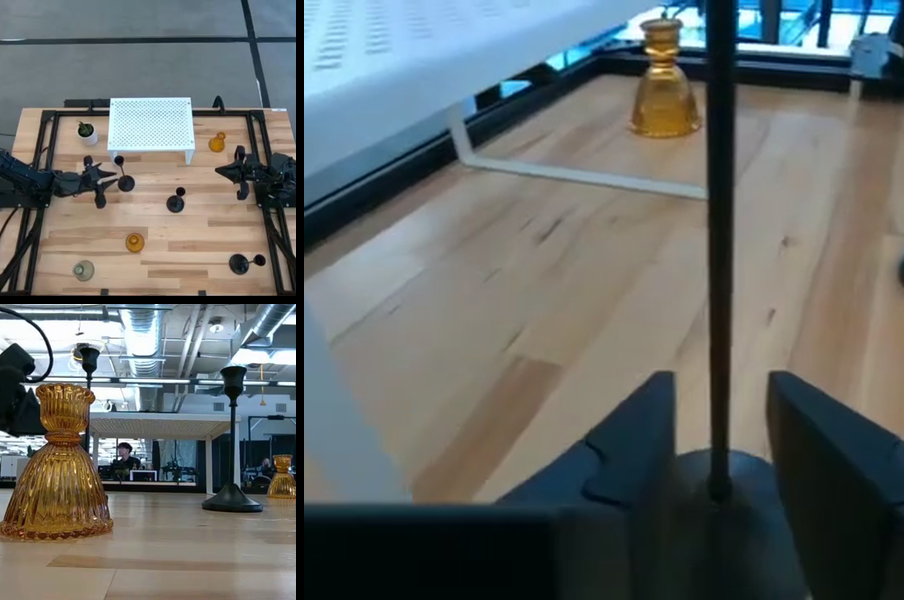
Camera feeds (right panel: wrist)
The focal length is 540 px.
Aligning with the thin stem at (721,250). Lateral correction? Vertical correction? Left by 0 mm, up by 26 mm
how far till the fingertips are even with the thin stem at (721,250) About 21 mm
